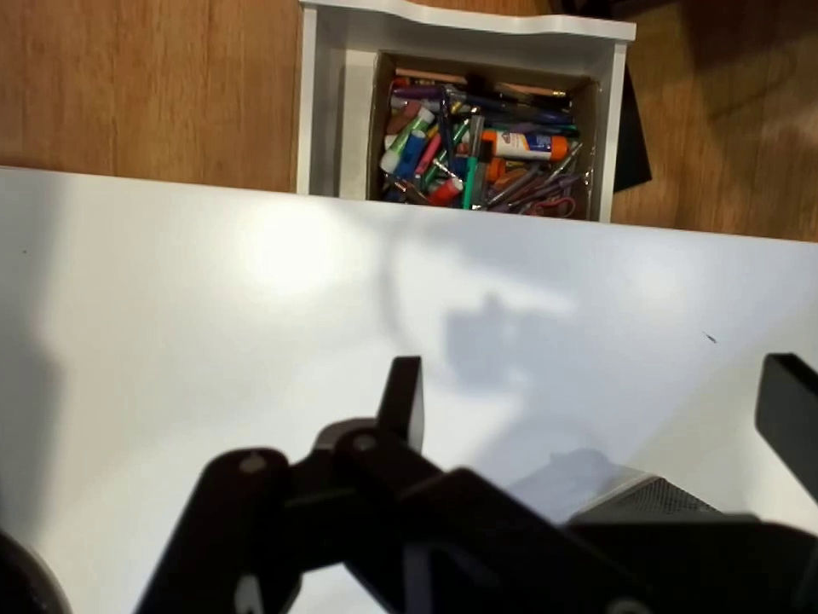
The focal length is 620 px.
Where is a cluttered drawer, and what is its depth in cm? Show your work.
Position in the image: (458, 112)
Edge pixels: (301, 92), (618, 122)
Apparent size = √((618 - 301)² + (122 - 92)²) = 318 px
Physical size ≈ 31.9 cm
Depth = focal length · physical size / apparent size = 620 · 31.9 / 318 = 62.2 cm
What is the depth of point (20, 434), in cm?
34.9
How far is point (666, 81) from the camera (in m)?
1.124
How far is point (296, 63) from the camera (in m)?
1.002
